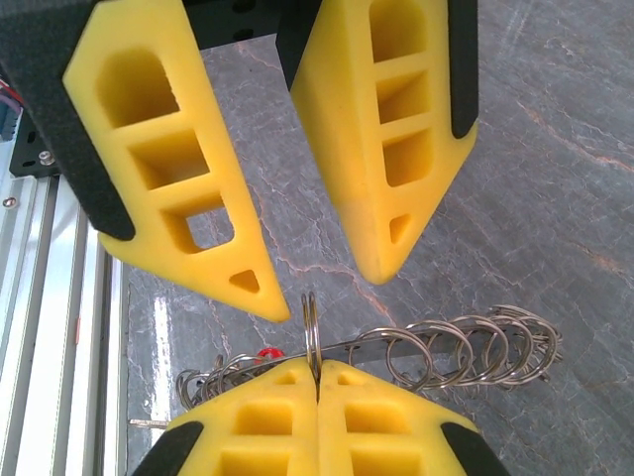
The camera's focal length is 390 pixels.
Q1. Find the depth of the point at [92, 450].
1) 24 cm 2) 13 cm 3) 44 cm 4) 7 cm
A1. 1

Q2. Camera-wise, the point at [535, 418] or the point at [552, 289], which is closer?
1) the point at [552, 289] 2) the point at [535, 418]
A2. 2

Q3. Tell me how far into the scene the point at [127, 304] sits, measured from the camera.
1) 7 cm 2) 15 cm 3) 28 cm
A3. 3

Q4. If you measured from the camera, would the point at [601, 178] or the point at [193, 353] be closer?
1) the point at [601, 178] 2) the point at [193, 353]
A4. 2

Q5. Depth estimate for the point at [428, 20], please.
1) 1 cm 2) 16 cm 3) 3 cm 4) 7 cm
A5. 4

